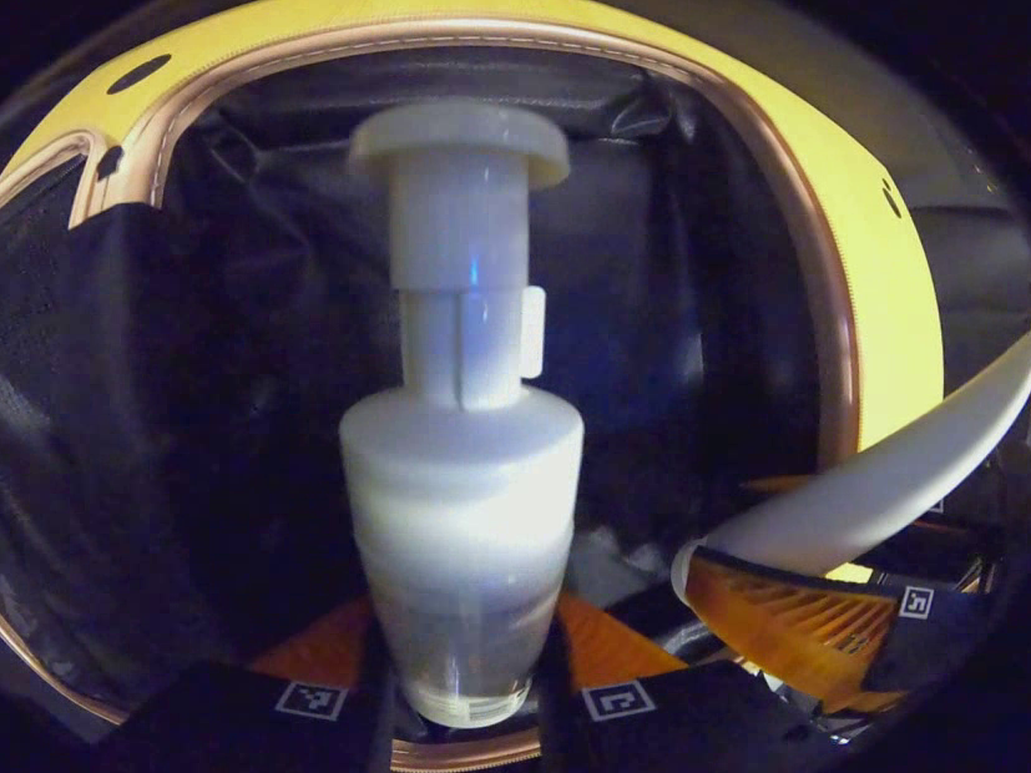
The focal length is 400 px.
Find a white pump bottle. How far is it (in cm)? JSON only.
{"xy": [463, 493], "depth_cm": 6.6}
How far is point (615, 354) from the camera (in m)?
0.164
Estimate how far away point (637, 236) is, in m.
0.156
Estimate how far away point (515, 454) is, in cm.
6.7
